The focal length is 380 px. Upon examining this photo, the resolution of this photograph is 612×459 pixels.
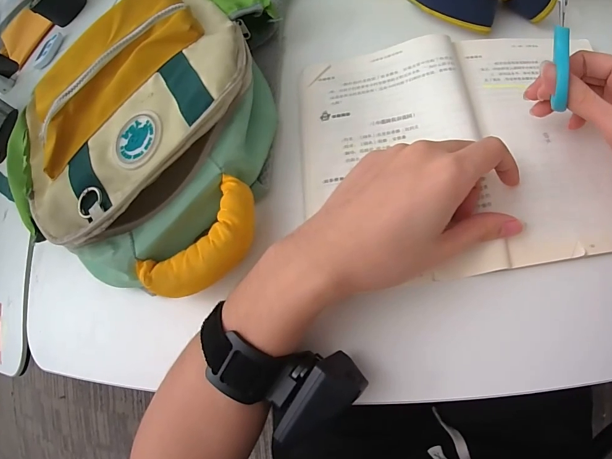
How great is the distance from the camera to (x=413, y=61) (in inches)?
11.42

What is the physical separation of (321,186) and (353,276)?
108 mm

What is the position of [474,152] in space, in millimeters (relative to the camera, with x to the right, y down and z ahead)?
(92, -45, 194)

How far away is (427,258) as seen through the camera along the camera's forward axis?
0.20m

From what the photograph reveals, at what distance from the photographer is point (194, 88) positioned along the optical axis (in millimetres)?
265

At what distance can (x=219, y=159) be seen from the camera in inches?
10.16

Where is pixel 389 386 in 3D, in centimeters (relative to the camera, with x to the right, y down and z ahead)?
(5.2, 10.4, 23.3)

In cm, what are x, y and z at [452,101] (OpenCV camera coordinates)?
(10.7, -10.1, 26.6)

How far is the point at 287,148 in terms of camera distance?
0.31m

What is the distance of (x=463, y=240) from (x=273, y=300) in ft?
0.39

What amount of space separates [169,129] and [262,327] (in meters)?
0.16

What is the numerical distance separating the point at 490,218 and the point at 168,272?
0.719 feet

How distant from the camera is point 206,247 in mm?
254

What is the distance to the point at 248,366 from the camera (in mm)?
198

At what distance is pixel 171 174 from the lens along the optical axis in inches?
10.90

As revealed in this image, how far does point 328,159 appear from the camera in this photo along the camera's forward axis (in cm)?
29.3
